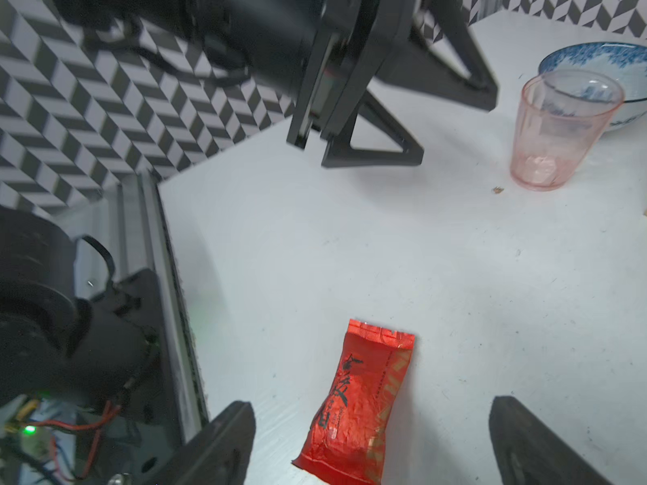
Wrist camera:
Relative to the camera, pixel (89, 336) sits at a depth of twenty centimetres.
The estimated depth of the red tea bag @ (359, 403) from the camera is seventeen centimetres.
Of pixel (303, 183) and pixel (309, 377), the one nearer the lens is pixel (309, 377).
Pixel (309, 377) and the red tea bag @ (359, 403) sit about five centimetres from each other.
Judging by eye, pixel (606, 112) is nineteen centimetres from the camera.
The additional distance from the camera to pixel (137, 226), beyond pixel (454, 367), is nineteen centimetres.
Pixel (414, 189) is at a depth of twenty-nine centimetres.
Going straight from pixel (414, 189) to pixel (303, 183) covers fourteen centimetres.
